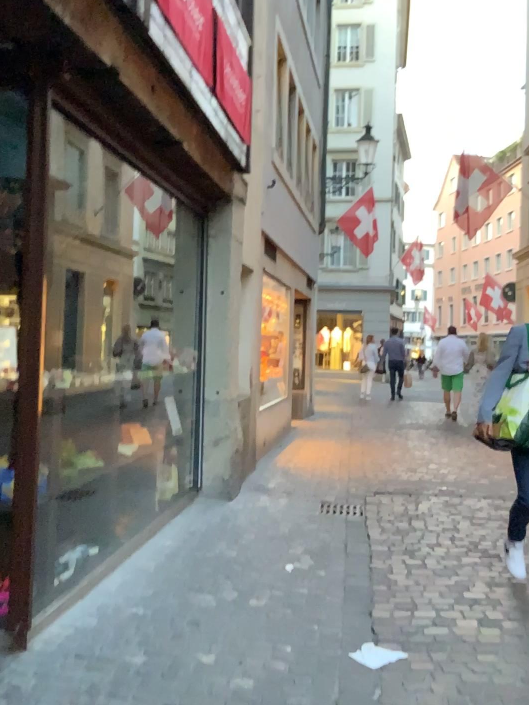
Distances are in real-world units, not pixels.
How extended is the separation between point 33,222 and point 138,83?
114 centimetres

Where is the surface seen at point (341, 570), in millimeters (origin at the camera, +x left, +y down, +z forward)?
(-453, 1296, 4859)

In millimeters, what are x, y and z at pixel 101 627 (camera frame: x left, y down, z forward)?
(756, 1267, 3761)

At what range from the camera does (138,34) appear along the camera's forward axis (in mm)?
3896

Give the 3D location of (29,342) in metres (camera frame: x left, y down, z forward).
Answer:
(1.00, -0.04, 3.40)

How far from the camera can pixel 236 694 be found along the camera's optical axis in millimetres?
3132

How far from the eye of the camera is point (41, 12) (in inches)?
117

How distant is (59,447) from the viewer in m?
4.46

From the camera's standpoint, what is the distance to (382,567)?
495 cm

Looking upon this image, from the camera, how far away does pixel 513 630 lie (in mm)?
3909

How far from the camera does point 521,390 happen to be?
14.7 ft

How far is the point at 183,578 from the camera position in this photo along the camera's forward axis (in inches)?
181

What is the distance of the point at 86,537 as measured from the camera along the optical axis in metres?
4.65
